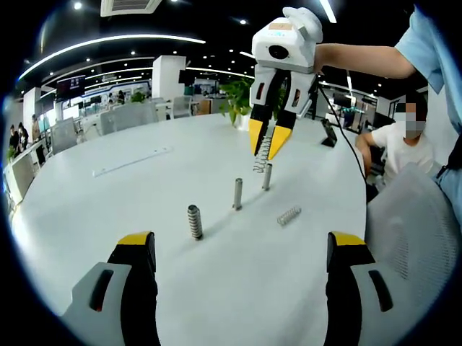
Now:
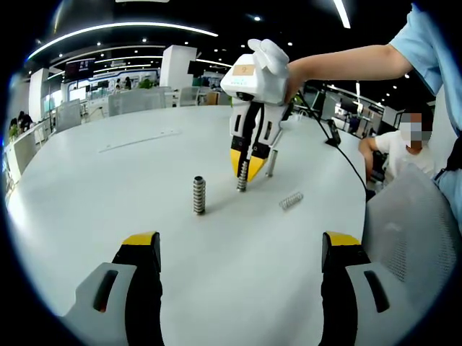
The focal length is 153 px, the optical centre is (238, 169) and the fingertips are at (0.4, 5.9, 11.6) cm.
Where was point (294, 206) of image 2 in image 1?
[292, 220]
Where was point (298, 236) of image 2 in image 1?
[297, 252]
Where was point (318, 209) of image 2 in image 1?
[318, 218]
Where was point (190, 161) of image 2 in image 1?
[186, 182]
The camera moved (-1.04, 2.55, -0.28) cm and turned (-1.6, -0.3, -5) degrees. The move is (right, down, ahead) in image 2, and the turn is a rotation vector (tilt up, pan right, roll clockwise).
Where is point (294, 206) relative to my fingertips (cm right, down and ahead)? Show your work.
Match in image 1: (292, 220)
Lens distortion: too large to triangulate
Estimated depth ≈ 24.8 cm
Right of the camera ≈ 9.8 cm
Down from the camera ≈ 6.5 cm
From the fingertips = (right, down, depth) - fingertips = (9.8, 6.5, 24.8) - (0.4, 5.9, 11.6) = (9.4, 0.6, 13.2) cm
Between the fingers? no
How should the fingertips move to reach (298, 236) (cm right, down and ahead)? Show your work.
Match in image 1: (297, 252)
Lens distortion: too large to triangulate
Estimated depth ≈ 19.0 cm
Right of the camera ≈ 8.6 cm
Down from the camera ≈ 9.7 cm
From the fingertips = (right, down, depth) - fingertips = (8.6, 9.7, 19.0) - (0.4, 5.9, 11.6) = (8.2, 3.8, 7.4) cm
Between the fingers? no
